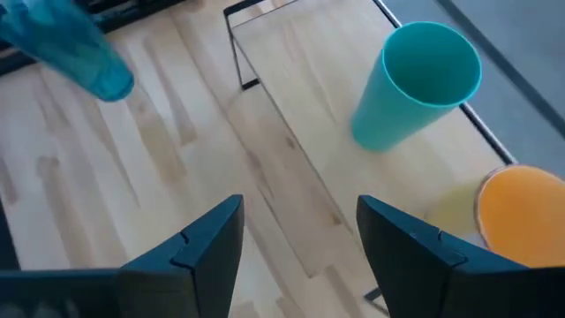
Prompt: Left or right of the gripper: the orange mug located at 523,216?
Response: Right

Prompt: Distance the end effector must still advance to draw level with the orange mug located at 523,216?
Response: ~8.7 cm

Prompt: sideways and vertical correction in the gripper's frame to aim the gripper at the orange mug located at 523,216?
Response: Right by 16.9 cm / down by 5.8 cm

